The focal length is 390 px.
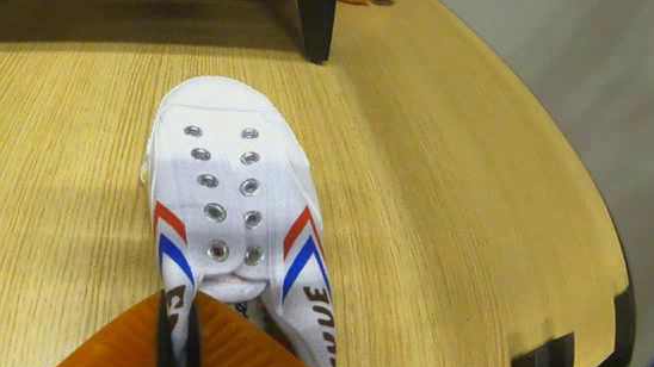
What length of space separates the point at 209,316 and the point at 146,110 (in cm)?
16.1

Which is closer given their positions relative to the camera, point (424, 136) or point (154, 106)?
point (154, 106)

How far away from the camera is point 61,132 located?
18.4 cm

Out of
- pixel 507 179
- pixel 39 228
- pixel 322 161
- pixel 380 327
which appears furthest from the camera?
pixel 507 179

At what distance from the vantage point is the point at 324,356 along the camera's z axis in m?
0.129

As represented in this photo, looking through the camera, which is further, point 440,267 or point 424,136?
point 424,136

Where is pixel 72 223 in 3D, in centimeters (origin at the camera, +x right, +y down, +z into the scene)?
(-12.0, 2.6, 16.0)

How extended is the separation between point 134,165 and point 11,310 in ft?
0.364

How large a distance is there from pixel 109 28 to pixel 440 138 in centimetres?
28.8

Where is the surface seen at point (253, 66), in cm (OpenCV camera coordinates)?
(-5.3, -10.3, 28.3)

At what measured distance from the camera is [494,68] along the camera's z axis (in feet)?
1.410

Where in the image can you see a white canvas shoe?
[229, 194]

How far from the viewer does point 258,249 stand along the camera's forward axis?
14.4 cm

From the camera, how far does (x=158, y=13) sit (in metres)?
0.286

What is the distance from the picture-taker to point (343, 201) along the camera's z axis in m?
0.233

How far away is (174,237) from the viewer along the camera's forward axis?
133 mm

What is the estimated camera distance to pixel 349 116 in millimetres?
286

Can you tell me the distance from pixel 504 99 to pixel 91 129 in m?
0.391
